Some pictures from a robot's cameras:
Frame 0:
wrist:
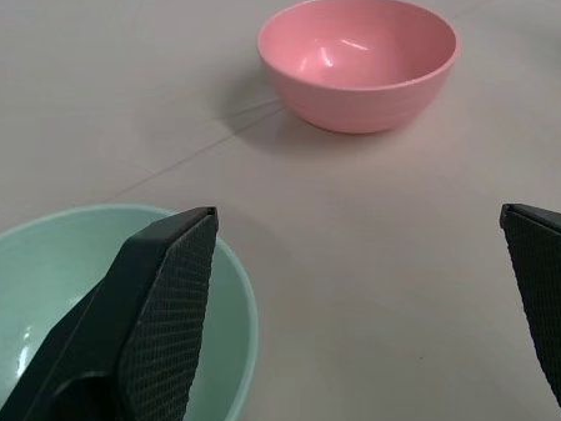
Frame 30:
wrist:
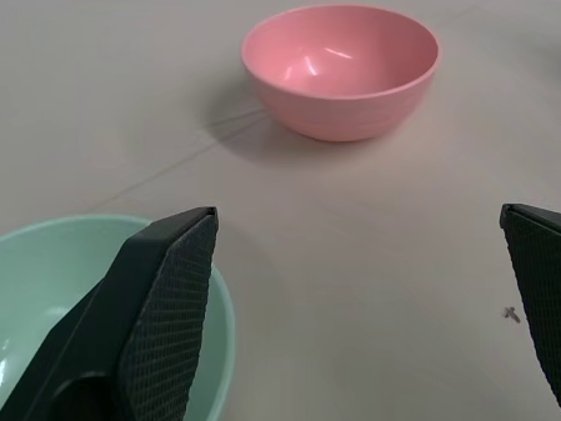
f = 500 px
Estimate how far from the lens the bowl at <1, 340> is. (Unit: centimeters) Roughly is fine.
23 centimetres
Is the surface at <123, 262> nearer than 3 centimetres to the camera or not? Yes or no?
no
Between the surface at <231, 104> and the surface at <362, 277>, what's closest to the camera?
the surface at <362, 277>
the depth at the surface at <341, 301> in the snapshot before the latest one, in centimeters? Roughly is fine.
24 centimetres
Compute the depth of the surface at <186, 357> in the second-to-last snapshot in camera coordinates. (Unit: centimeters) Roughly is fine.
8 centimetres
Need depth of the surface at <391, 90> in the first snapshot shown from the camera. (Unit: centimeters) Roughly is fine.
28 centimetres
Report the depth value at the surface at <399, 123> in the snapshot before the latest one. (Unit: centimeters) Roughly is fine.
32 centimetres
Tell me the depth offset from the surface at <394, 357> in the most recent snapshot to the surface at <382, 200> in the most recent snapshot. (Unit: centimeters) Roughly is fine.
8 centimetres
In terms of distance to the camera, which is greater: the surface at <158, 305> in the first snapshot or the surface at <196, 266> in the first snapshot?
the surface at <196, 266> in the first snapshot
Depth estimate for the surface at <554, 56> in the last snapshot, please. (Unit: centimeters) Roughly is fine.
40 centimetres
